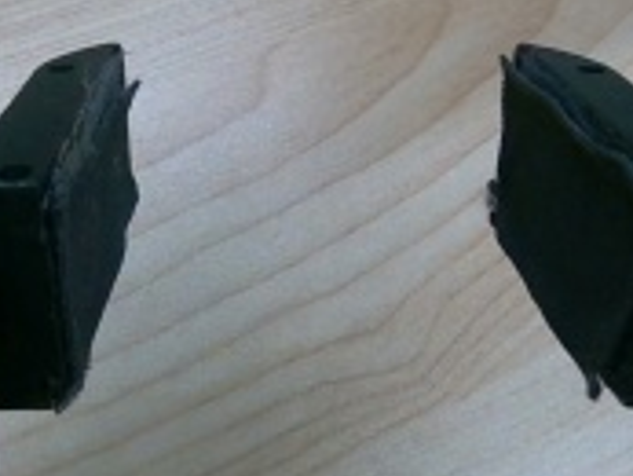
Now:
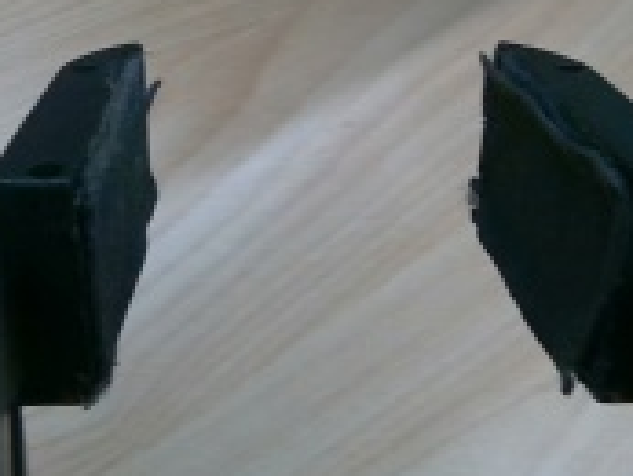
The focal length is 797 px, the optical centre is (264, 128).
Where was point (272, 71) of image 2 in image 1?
out of view
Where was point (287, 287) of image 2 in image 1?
hidden
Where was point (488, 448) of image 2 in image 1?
out of view
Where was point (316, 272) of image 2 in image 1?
out of view
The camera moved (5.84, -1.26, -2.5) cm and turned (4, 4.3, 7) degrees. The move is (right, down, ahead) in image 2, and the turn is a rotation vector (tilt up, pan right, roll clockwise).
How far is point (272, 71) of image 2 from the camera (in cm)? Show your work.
Match in image 1: out of view, so can't triangulate
Estimated depth ≈ 23.8 cm
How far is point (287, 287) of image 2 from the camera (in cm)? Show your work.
Match in image 1: hidden, so can't triangulate
Estimated depth ≈ 20.1 cm
